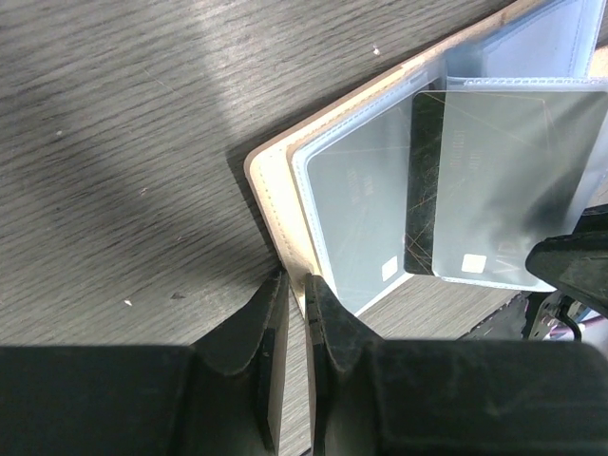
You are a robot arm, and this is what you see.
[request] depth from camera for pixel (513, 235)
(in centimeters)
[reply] 15.2
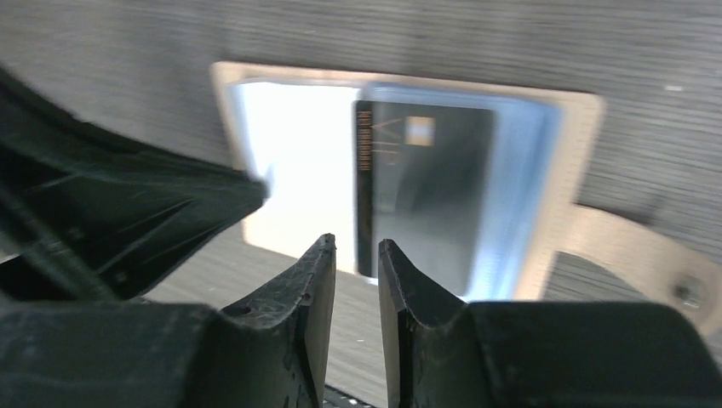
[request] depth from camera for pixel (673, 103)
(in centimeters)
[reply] 11.6
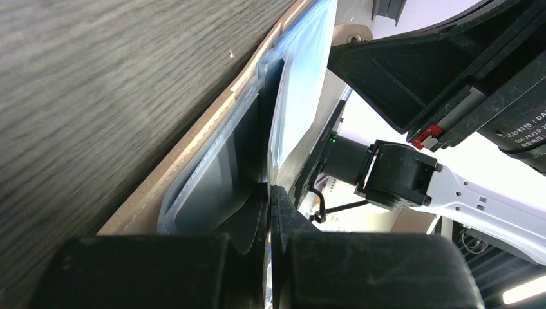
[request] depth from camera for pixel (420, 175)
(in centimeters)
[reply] 35.9
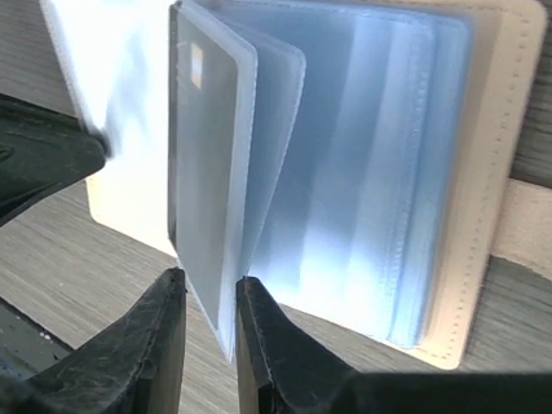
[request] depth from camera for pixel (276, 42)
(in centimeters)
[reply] 14.6
